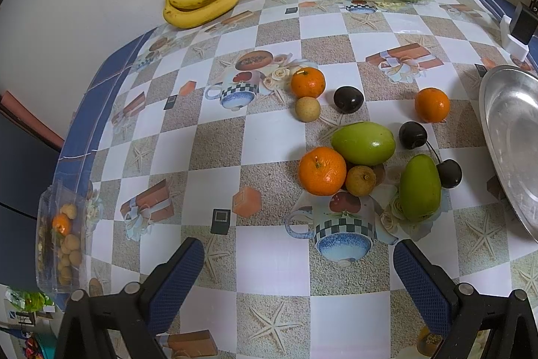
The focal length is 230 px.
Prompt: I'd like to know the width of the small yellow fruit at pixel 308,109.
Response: 1.0 inches

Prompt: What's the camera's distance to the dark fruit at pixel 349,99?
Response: 8.2 inches

